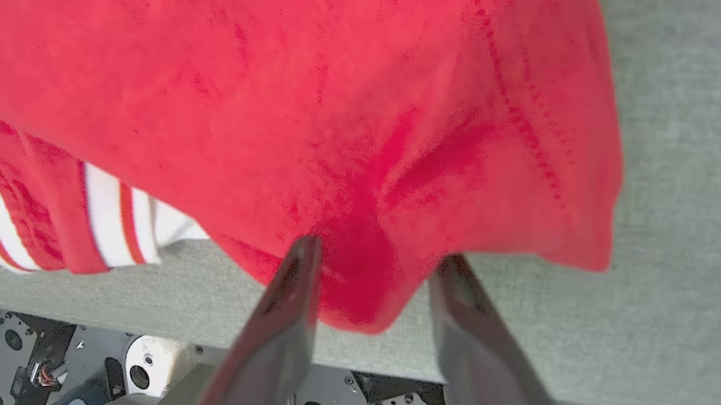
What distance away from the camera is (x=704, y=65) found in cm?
9.8

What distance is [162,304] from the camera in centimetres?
17.6

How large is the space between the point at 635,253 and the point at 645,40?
0.052 meters

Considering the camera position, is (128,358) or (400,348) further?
(128,358)

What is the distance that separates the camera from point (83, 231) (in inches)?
6.23

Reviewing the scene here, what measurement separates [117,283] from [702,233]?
19.0cm

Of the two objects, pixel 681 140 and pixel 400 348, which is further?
pixel 400 348

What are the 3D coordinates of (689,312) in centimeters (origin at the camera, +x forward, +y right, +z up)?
(11.9, 8.7, -2.9)

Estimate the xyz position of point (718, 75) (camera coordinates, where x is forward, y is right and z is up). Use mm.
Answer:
(99, 77, 27)

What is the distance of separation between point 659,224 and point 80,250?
0.178 meters

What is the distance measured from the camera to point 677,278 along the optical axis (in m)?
0.117

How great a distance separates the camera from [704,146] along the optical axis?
104mm

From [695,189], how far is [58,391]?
0.629m

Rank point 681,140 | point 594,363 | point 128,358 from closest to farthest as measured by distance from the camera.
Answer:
point 681,140
point 594,363
point 128,358

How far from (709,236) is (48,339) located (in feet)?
1.849

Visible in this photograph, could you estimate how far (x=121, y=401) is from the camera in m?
0.387

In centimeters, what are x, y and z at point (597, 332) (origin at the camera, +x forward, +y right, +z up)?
(12.7, 6.6, -3.6)

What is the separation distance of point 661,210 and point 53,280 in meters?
0.213

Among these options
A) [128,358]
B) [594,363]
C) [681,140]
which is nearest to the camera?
[681,140]

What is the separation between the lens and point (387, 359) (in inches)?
5.94

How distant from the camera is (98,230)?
15.8 centimetres

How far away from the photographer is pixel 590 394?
13.4 cm

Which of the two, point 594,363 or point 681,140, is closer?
point 681,140
